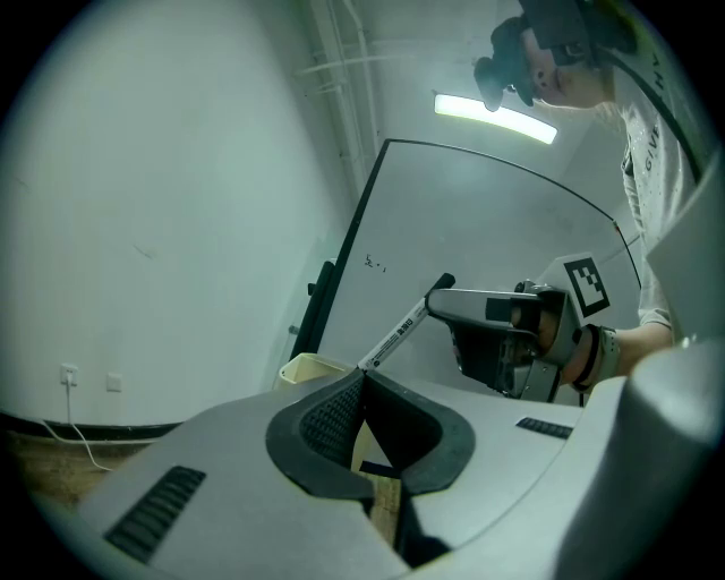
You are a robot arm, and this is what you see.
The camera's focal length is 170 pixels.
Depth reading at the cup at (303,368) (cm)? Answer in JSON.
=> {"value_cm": 21.6}
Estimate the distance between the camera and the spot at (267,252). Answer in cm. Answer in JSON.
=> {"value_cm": 132.6}
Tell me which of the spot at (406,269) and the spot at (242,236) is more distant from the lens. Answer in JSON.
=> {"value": "spot at (242,236)"}
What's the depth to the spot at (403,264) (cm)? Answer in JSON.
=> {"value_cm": 32.4}
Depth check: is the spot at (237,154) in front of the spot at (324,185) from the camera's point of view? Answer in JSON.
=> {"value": true}
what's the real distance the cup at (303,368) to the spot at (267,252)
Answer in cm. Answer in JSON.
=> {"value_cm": 138.8}
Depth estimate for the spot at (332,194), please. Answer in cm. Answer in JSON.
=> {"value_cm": 207.6}
